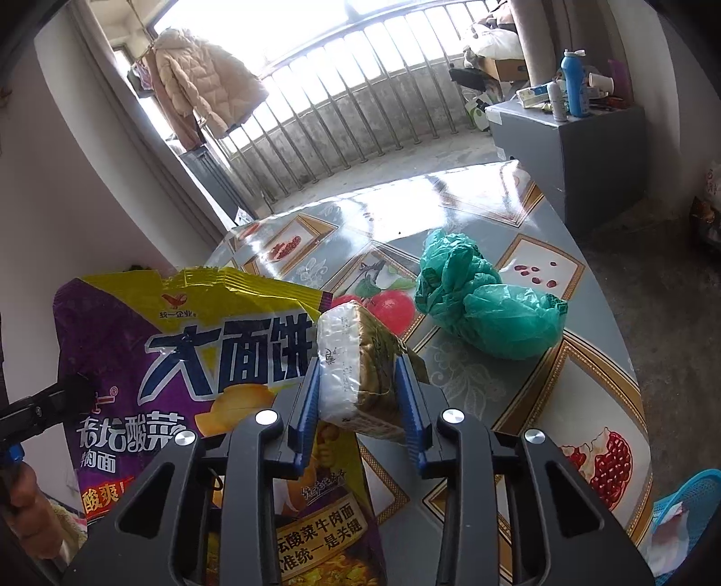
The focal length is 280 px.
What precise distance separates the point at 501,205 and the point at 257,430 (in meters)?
0.286

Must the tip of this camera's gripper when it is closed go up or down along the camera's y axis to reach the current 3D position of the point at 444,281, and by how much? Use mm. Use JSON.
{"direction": "up", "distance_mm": 46}

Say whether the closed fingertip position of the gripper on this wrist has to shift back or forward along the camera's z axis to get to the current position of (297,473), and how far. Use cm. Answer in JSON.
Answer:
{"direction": "back", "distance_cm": 6.6}

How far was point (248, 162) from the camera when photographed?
2091 millimetres

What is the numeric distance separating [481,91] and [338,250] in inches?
60.91

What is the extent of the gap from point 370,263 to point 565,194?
704 millimetres

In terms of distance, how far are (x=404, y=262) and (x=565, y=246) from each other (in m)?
0.152

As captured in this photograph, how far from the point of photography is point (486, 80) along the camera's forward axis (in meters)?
1.011

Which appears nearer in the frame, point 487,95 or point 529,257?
point 529,257

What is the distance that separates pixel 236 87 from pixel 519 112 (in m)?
1.666

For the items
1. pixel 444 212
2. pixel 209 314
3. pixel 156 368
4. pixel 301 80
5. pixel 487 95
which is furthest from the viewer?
pixel 301 80

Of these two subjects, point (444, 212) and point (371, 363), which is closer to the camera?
point (371, 363)

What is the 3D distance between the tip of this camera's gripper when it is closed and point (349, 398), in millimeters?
33

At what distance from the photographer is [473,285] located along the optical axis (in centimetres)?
15.3

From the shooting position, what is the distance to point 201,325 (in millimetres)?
117

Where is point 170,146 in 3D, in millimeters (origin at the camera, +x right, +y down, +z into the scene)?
(-806, -653, 860)

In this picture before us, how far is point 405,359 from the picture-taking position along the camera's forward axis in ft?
0.377

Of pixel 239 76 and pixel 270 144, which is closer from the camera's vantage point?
pixel 239 76

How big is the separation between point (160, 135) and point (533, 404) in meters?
1.386

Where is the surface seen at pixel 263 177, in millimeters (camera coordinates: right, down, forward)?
(-839, -1069, 2211)

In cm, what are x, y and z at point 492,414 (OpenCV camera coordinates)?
(7.9, 6.9, 13.9)

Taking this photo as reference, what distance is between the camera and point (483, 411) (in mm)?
142

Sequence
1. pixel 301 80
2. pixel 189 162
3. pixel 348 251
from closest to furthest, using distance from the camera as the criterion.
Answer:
pixel 348 251 → pixel 189 162 → pixel 301 80

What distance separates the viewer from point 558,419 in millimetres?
115

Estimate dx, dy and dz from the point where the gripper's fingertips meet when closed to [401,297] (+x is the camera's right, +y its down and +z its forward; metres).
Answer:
(0.036, -0.037, 0.104)

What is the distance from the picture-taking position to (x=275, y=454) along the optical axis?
65 mm

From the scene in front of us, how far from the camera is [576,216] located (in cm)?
63.7
